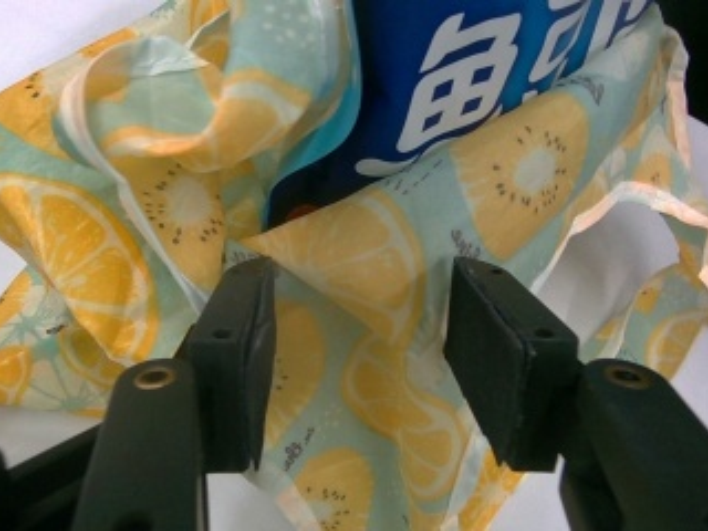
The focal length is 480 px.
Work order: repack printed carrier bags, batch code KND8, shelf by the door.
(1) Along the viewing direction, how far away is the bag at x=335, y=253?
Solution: Approx. 9.9 cm
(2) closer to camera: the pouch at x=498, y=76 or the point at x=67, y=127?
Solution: The point at x=67, y=127
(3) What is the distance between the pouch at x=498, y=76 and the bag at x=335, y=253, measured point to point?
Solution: Approx. 5.6 cm
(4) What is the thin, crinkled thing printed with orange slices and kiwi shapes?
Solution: It looks like a thin plastic bag with a fruit pattern.
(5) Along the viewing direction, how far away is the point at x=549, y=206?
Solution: Approx. 12.6 cm
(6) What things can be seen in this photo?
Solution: A fruit-patterned plastic bag, a dark blue package with white characters, a white surface and two black gripper jaws.
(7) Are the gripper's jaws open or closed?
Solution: They are open.
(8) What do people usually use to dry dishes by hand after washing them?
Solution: A dish towel
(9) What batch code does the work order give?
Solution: KND8
